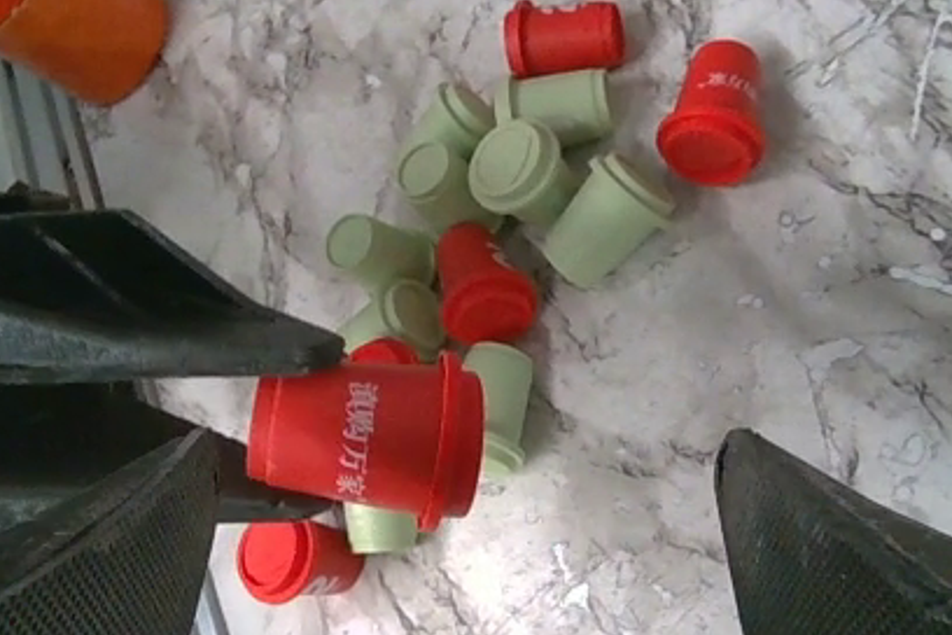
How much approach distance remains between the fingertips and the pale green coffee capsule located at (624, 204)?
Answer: approx. 15 centimetres
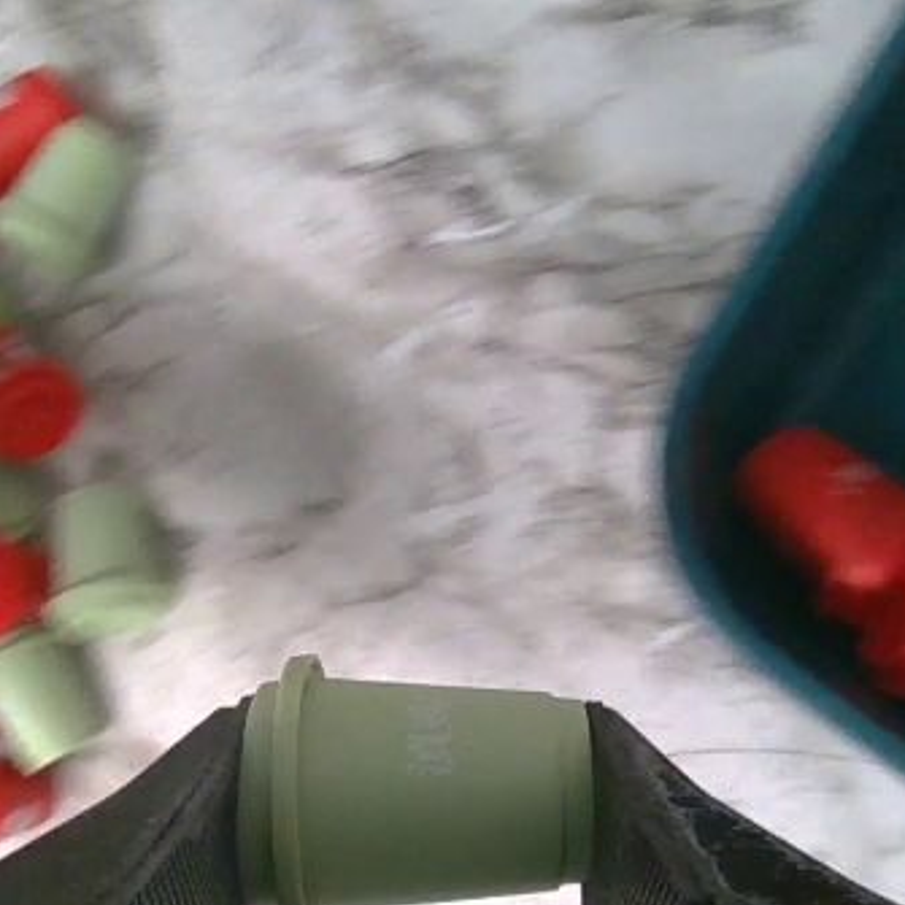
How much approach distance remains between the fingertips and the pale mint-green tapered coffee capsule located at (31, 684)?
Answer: approx. 11 centimetres
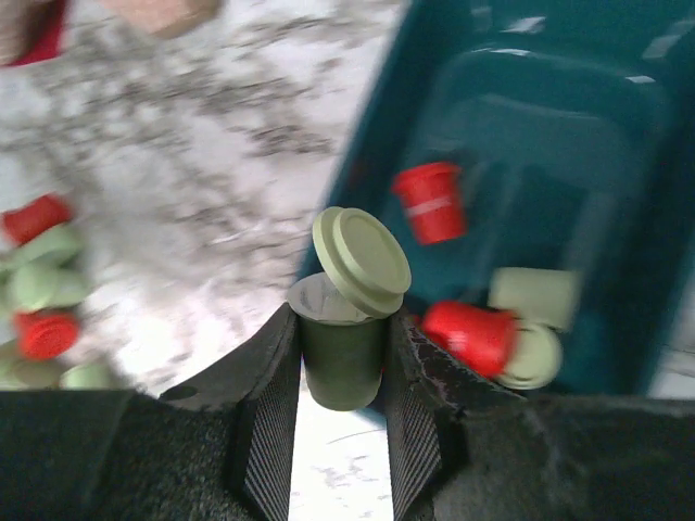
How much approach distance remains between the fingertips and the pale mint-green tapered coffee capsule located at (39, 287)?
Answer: approx. 10 centimetres
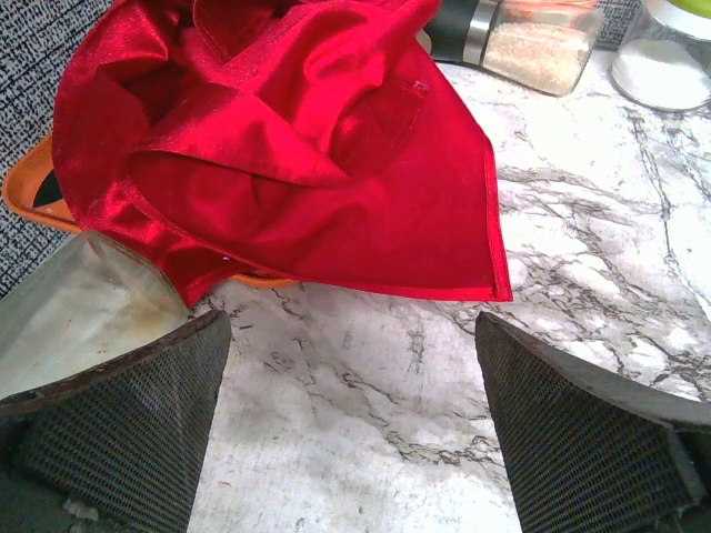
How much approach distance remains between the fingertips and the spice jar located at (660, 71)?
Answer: approx. 25 centimetres
